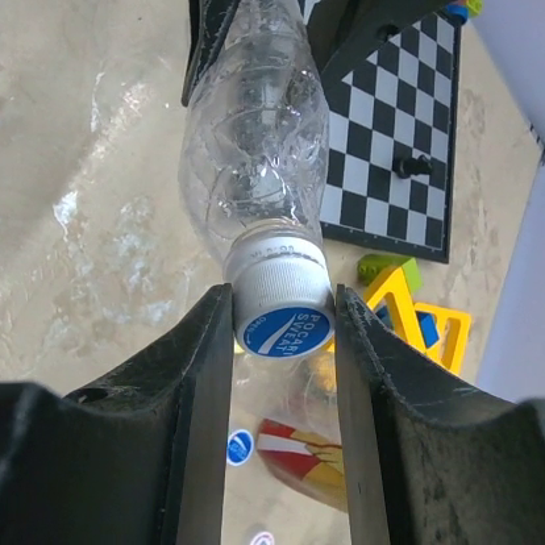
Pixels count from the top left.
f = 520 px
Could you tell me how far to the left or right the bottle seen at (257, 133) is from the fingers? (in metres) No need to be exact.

left by 0.01 m

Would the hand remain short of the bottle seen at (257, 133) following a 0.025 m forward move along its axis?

yep

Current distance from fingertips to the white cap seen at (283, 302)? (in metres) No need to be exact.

approximately 0.01 m

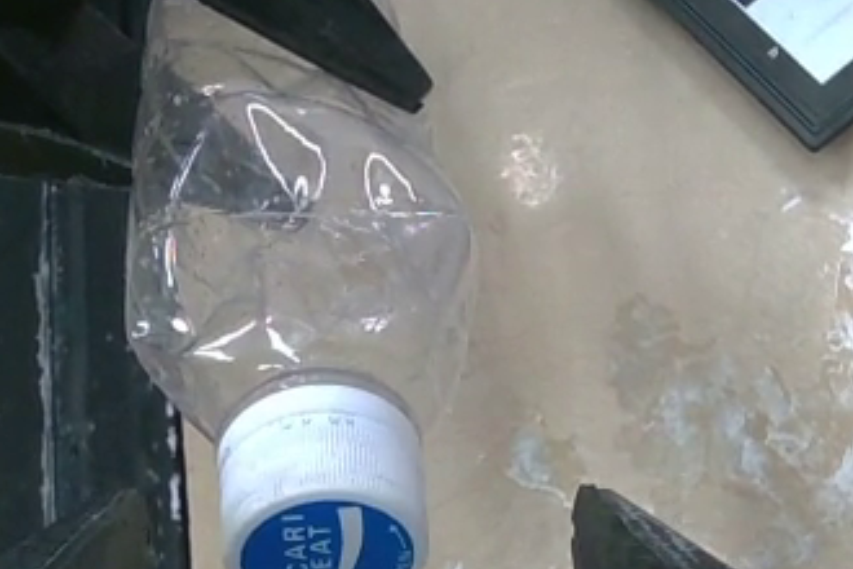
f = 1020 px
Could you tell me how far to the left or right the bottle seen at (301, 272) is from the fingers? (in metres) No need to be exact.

left by 0.01 m

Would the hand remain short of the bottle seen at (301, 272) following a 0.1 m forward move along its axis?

nope

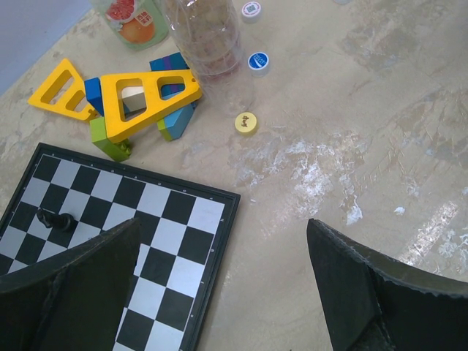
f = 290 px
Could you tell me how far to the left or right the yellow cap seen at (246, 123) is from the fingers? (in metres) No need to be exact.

right by 0.02 m

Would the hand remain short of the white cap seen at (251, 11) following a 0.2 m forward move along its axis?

yep

